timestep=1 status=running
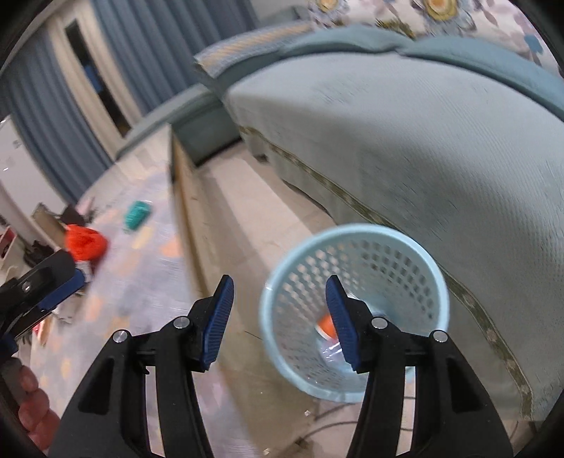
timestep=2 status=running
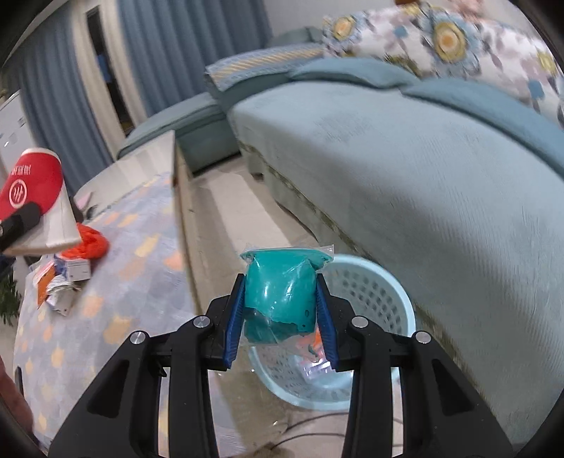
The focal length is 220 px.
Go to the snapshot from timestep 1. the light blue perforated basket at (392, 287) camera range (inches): 14.8
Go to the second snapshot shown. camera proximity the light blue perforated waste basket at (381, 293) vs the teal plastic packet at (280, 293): teal plastic packet
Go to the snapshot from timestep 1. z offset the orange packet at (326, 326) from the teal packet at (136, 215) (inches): 3.5
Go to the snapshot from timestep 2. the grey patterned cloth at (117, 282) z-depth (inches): 10.3
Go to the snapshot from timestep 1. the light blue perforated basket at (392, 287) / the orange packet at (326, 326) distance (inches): 5.9
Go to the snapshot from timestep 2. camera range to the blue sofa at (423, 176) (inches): 10.3
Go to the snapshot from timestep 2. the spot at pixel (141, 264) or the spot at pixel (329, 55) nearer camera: spot at pixel (141, 264)
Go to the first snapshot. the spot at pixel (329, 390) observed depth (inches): 8.1
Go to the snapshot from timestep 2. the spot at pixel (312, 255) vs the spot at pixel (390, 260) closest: spot at pixel (312, 255)
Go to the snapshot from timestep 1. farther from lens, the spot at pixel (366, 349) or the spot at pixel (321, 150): spot at pixel (321, 150)
